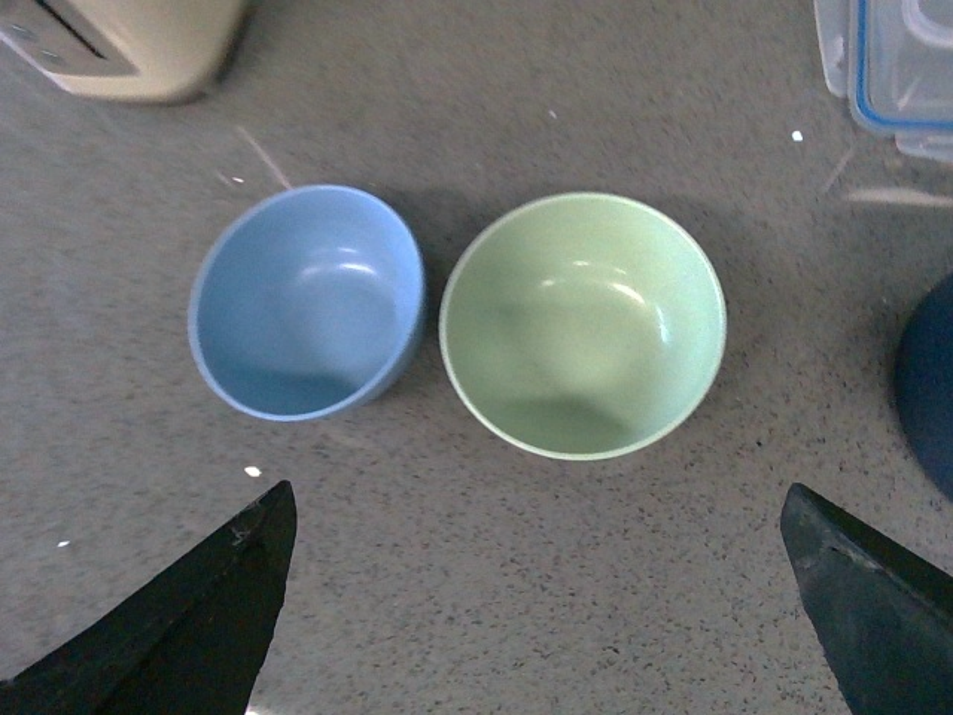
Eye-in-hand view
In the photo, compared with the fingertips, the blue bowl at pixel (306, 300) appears higher.
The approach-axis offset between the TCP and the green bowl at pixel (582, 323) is 8.6 in.
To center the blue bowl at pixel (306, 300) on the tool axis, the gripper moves 4.4 in to the left and 3.0 in down.
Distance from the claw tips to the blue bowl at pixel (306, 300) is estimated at 11.4 in.
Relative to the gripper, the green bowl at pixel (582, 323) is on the right.
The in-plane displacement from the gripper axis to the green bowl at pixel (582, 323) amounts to 2.0 in to the right and 3.0 in down.
